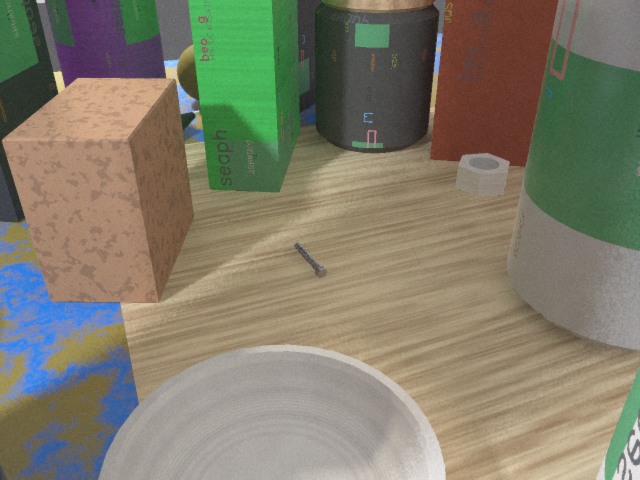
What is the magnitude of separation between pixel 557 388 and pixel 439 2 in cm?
428.9

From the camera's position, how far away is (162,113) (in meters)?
0.24

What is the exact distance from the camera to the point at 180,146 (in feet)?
0.90

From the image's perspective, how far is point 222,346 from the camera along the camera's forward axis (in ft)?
0.73

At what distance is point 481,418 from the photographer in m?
0.19

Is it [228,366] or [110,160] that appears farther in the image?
[110,160]

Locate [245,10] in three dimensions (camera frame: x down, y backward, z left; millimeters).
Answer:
(-106, -277, 35)

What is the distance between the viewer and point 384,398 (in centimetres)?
17.7

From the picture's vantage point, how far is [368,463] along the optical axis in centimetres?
17.2

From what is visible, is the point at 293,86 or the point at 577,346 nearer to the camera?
the point at 577,346

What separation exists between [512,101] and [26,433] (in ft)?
0.93

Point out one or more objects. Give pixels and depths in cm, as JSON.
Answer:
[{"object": "bolt", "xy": [311, 261], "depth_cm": 26.3}, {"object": "nut", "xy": [480, 178], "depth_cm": 31.5}]

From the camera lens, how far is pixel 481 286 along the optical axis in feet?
0.83

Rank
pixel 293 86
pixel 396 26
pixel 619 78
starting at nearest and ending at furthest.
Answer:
pixel 619 78
pixel 396 26
pixel 293 86

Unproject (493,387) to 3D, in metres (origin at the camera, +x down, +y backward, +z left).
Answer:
(0.050, -0.204, -0.059)

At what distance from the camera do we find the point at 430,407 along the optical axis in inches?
7.75

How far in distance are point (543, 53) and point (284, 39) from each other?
0.14 m

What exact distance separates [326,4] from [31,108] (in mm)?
169
